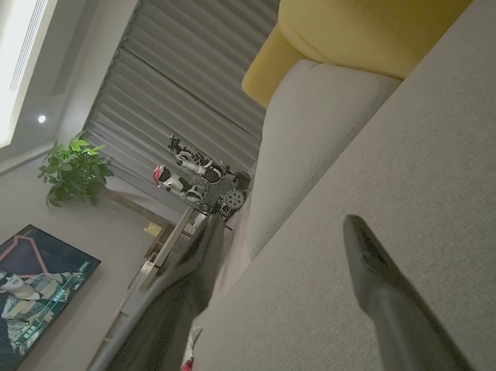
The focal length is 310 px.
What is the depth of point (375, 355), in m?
0.213
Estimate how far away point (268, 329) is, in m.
0.353
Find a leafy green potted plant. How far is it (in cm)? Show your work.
Location: (74, 167)
Edges: (44, 182), (110, 161)
Size in the image = √((110 − 44)² + (182 − 161)²) = 69 px
Physical size ≈ 73.3 cm
Depth = focal length × physical size / size in the image = 310 × 73.3 / 69 = 329.3 cm
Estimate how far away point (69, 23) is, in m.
2.974
